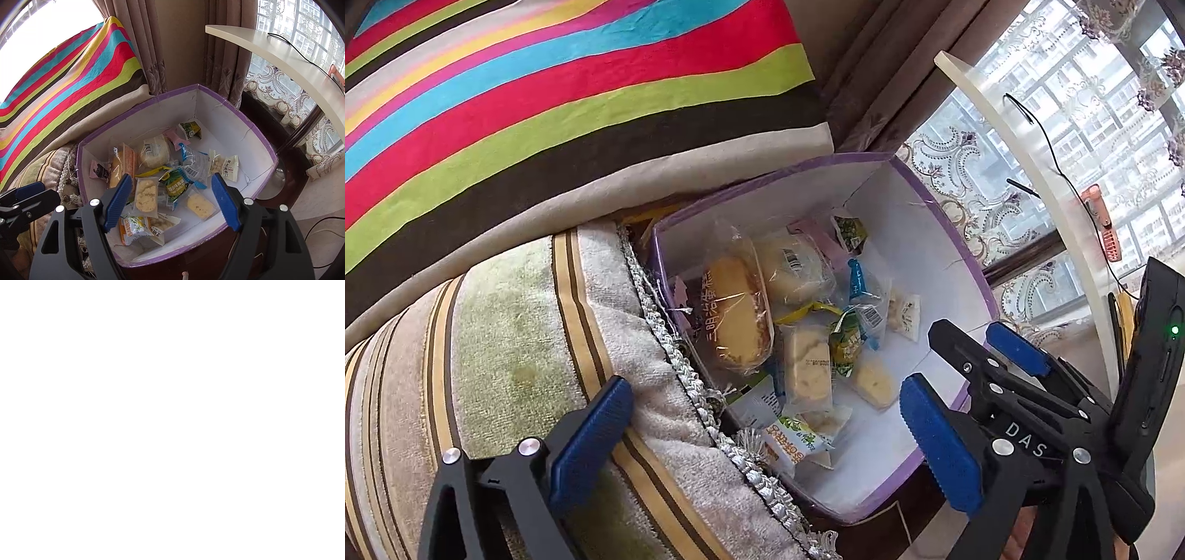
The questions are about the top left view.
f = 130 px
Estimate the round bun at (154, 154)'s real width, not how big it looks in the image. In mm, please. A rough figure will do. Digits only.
62
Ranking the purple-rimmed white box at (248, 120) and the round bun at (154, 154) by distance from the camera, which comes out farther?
round bun
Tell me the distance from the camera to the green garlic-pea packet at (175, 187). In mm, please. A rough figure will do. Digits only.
240
